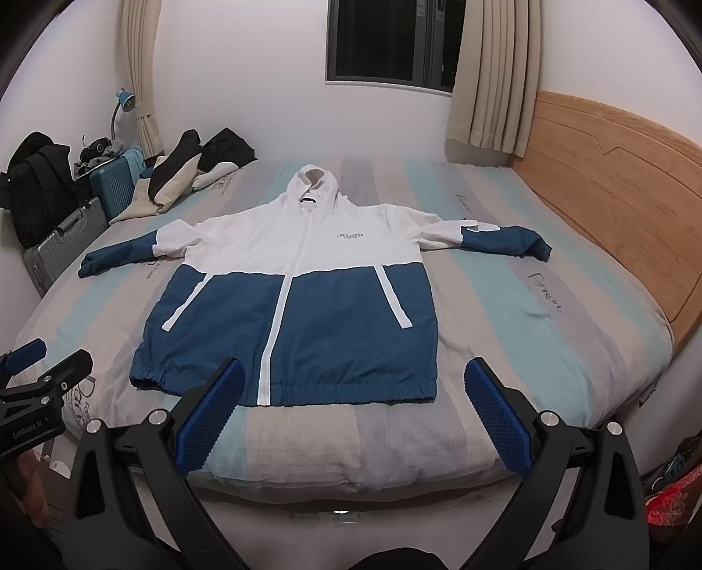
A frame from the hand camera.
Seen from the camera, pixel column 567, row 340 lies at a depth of 38.8 centimetres.
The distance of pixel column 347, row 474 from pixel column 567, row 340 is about 44.8 centimetres.
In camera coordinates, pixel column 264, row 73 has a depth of 89.9 centimetres.
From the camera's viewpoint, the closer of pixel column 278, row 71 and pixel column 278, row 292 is pixel column 278, row 292.
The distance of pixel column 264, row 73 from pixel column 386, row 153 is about 73.9 centimetres.
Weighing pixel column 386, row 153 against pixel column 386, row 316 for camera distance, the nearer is pixel column 386, row 316.
